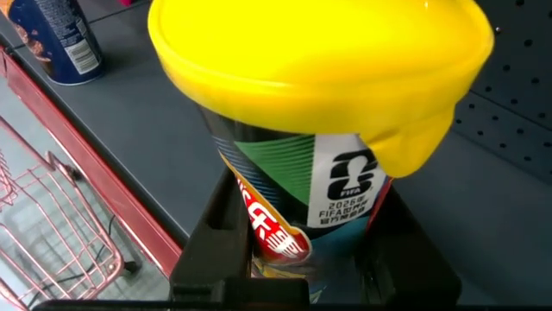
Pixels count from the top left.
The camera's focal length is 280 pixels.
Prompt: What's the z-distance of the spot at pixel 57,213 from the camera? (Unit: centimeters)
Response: It's about 118.3 cm away.

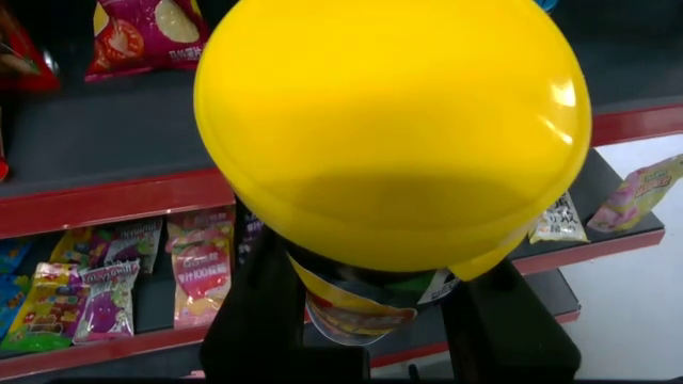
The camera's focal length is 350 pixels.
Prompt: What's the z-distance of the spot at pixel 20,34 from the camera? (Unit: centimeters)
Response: It's about 40.6 cm away.

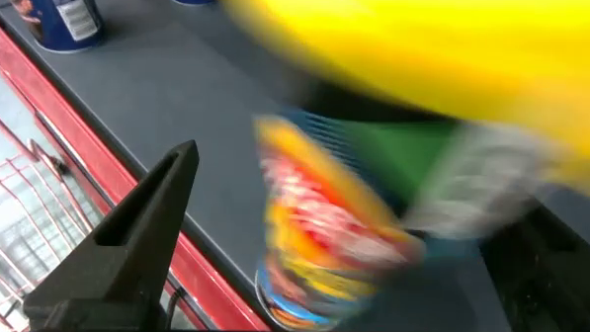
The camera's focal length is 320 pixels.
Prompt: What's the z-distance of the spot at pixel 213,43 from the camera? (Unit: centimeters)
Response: It's about 34.5 cm away.

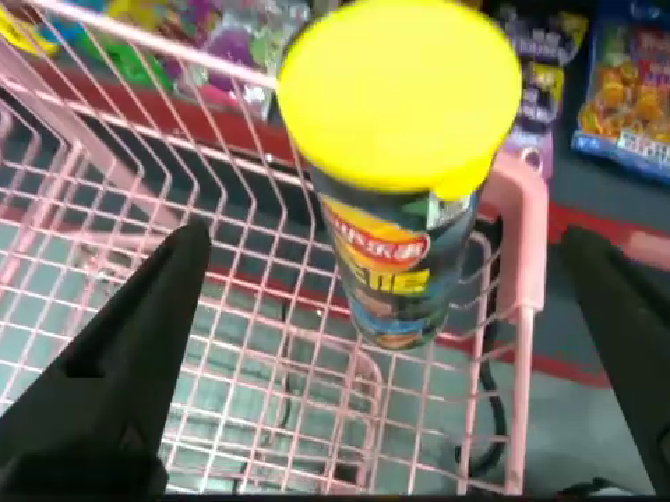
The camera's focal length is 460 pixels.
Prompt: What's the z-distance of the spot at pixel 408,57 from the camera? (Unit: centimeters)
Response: It's about 13.3 cm away.

